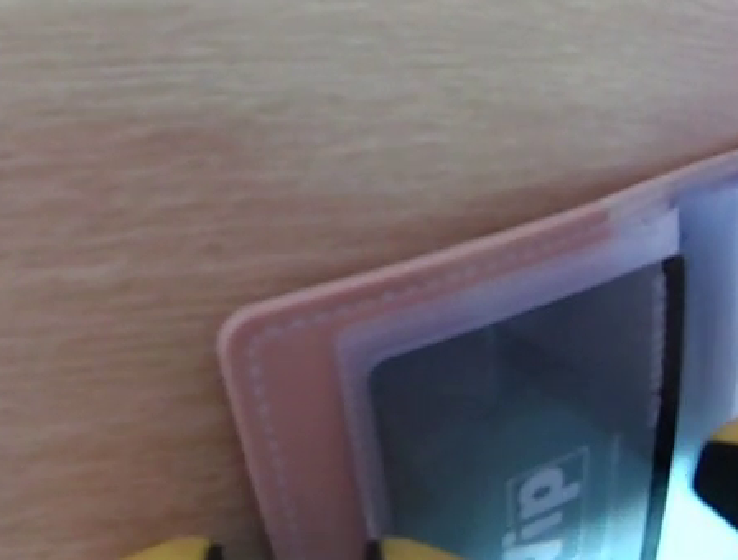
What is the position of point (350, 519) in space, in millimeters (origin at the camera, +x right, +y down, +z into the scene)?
(-2, 36, 99)

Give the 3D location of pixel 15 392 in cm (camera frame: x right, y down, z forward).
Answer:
(-4.4, 1.5, 7.8)

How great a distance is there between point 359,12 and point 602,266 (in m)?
0.054

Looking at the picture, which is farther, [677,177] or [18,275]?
[677,177]

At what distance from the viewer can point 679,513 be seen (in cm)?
13.5

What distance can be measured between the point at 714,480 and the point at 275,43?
105mm

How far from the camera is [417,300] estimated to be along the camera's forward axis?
0.092 metres

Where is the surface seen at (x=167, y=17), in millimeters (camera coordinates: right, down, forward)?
(-22, -30, 72)

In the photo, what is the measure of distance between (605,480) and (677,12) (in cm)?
8.1

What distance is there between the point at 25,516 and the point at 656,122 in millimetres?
113

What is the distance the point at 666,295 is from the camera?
0.113 m

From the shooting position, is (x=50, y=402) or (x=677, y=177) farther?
(x=677, y=177)

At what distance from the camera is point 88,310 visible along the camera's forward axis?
7.9 cm

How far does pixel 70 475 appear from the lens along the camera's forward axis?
0.275ft

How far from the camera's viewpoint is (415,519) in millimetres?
102

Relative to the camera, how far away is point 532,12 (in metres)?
0.090

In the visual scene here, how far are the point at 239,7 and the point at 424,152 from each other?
0.030 meters

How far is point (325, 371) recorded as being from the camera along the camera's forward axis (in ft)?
0.297

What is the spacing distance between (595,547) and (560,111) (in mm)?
81

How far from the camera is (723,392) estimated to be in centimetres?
12.8

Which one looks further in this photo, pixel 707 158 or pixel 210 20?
pixel 707 158
